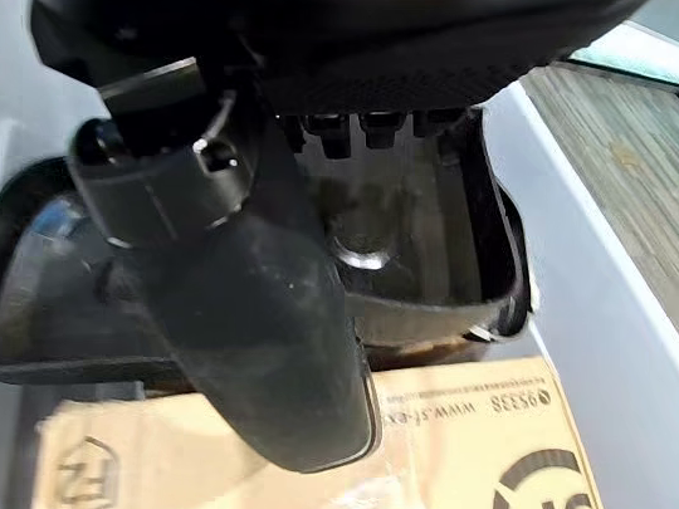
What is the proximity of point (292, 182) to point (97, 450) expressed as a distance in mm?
181

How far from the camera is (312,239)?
0.234 feet

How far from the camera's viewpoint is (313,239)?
0.234ft

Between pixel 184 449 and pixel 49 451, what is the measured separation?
0.058m

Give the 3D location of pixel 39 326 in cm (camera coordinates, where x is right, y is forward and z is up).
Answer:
(-18.0, 23.2, -4.3)

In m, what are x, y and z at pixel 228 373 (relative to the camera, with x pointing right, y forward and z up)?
(-0.021, 0.071, -0.022)

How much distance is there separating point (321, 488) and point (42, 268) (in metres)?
0.220

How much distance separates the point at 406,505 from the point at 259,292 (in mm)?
175

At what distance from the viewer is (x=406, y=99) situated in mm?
68

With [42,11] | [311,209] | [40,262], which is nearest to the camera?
[42,11]

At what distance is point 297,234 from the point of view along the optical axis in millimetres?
67

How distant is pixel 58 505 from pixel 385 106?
0.671 feet

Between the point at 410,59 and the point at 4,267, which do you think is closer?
the point at 410,59

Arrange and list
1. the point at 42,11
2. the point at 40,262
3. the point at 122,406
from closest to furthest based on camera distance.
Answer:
the point at 42,11 < the point at 122,406 < the point at 40,262

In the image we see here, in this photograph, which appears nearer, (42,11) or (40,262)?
(42,11)

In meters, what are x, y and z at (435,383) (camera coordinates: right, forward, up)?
(0.056, 0.222, -0.075)

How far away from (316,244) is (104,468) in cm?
17.1

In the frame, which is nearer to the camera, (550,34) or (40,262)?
(550,34)

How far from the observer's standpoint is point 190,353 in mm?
69

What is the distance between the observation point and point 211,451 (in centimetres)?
18.2

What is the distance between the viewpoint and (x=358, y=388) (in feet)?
0.322

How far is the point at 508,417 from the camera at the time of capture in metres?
0.219

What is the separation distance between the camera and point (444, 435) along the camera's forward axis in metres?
0.208
